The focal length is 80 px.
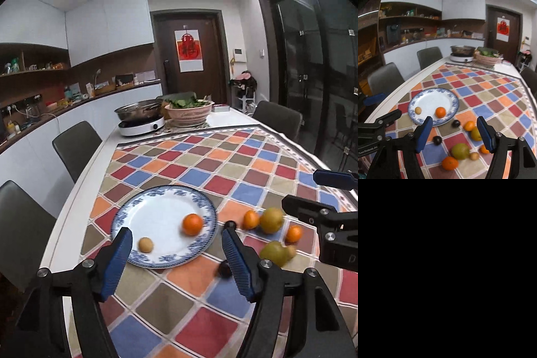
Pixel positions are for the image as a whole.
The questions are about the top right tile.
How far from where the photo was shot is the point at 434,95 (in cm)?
40.1

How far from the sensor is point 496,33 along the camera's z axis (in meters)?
1.58

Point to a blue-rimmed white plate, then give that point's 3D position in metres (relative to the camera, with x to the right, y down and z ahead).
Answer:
(429, 100), at (-0.084, 0.048, 0.377)

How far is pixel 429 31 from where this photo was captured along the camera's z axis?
1.75m

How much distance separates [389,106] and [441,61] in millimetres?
654

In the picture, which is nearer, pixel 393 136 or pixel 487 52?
pixel 393 136

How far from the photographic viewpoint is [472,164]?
0.15m

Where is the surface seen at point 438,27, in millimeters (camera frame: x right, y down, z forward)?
(-298, -1745, 1936)

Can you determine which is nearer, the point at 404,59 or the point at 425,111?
the point at 425,111

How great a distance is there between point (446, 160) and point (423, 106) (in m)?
0.23

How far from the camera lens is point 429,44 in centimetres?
135.2

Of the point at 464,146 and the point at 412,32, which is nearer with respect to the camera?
the point at 464,146

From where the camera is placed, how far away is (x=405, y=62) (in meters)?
1.01

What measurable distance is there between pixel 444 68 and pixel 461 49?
25.6cm

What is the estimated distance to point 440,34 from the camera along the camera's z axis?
197.9 cm

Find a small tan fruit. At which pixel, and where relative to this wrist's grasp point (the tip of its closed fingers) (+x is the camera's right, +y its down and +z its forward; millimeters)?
[418,110], offset (-126, 34, 178)

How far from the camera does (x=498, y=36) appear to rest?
1.60 m

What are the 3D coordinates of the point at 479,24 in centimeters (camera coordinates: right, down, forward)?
(71.9, -161.9, 151.2)

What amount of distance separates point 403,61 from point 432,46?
2.268 ft
